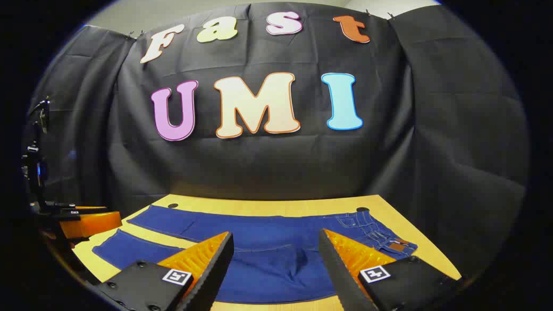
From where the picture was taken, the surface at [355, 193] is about 806 millimetres away.
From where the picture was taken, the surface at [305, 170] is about 785 millimetres away.
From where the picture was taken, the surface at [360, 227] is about 441 millimetres away.
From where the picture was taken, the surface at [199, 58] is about 706 millimetres away.
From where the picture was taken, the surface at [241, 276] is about 288 millimetres away.
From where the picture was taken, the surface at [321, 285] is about 250 millimetres away.
